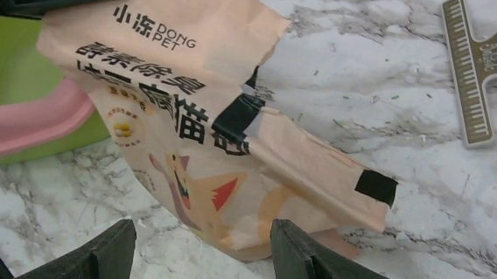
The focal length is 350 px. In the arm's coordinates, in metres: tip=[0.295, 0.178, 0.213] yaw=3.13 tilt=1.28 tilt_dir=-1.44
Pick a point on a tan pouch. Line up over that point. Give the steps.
Tan pouch: at (163, 58)
Going straight down, the gripper lands at: (301, 270)
Offset right in the picture ≈ -0.047 m
Offset up in the picture ≈ 0.130 m
Picture right, in the arm's axes = (cos(yaw), sin(yaw)) = (cos(3.13), sin(3.13)) = (-1.000, 0.012)
Picture up, in the arm's axes = (-sin(yaw), cos(yaw)) = (-0.012, -1.000)
Move = offset right × picture right + offset up × picture up = -0.047 × (-1.000, 0.012) + 0.130 × (-0.012, -1.000) = (0.045, -0.131) m
Target = tip + move = (0.295, 0.178) + (0.045, -0.131) = (0.340, 0.047) m
Distance to move = √(0.045² + (-0.131)²) = 0.139 m
Lined up before moving (within 0.02 m)? 0.139 ≥ 0.02, so no
